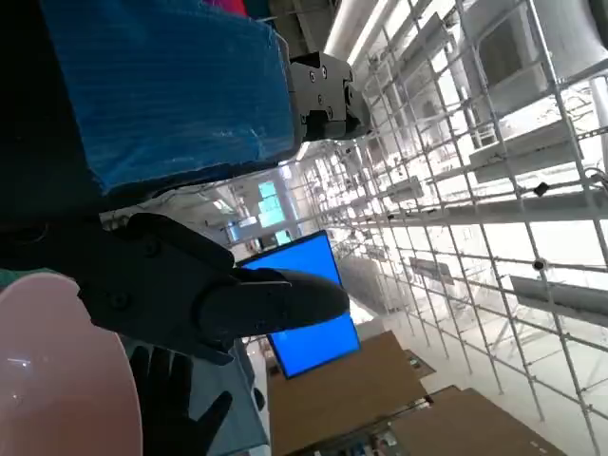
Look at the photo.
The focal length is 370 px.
[request] The spot at <509, 302>: how much farther than the spot at <505, 128>?
1: 0.29 m
2: 0.67 m
3: 0.44 m
[reply] 2
[request] Depth order question: does the spot at <478, 63> come after the spot at <546, 79> going away from the camera?
1: Yes
2: No
[reply] 1
[request] How far does the camera sit from the spot at <543, 97>?
1: 10.15 m
2: 2.61 m
3: 4.11 m
4: 6.46 m
[reply] 2
